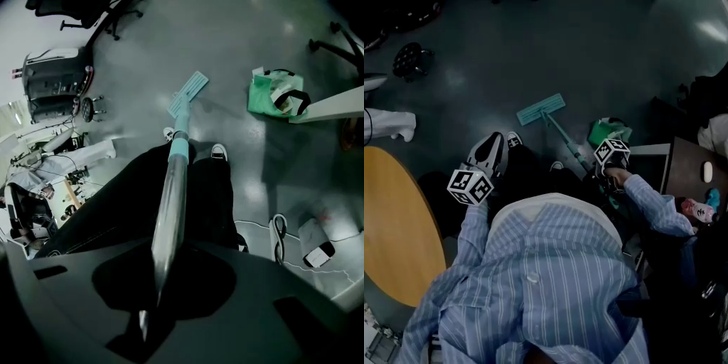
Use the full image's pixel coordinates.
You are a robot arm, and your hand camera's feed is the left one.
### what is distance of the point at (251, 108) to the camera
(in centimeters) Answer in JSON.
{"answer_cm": 44.8}

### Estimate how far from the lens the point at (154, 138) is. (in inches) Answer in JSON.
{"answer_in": 33.5}

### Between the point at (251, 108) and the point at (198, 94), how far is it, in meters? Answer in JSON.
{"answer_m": 0.322}

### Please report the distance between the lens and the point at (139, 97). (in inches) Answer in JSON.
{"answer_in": 28.9}

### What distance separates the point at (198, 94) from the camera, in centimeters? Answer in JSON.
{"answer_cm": 56.0}

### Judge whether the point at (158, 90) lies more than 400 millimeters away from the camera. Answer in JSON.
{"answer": true}

